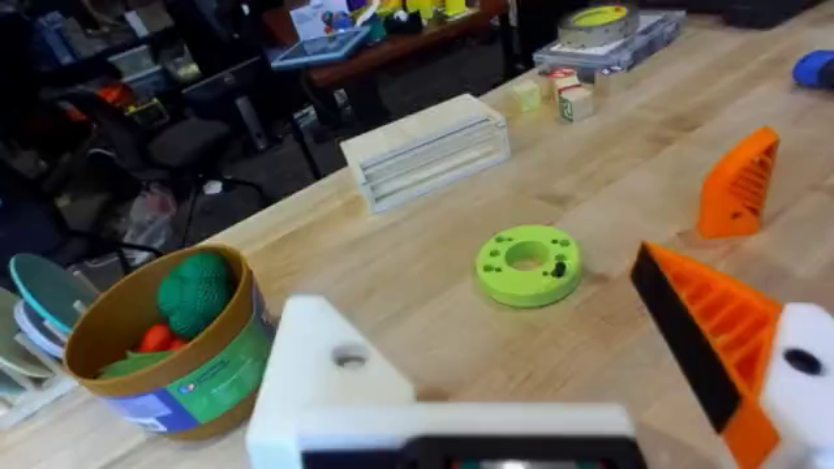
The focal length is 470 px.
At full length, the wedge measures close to 83 mm.
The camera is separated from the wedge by 357 mm.
